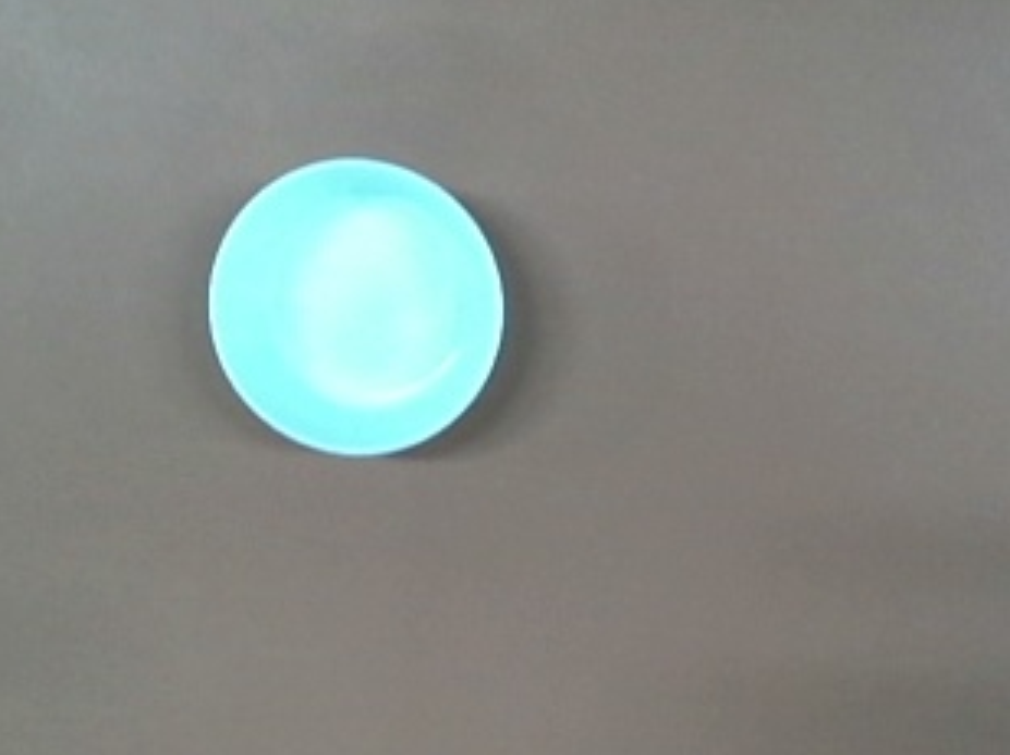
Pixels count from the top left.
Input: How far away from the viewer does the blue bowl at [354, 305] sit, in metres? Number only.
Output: 0.555
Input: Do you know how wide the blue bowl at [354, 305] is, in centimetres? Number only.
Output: 12.3
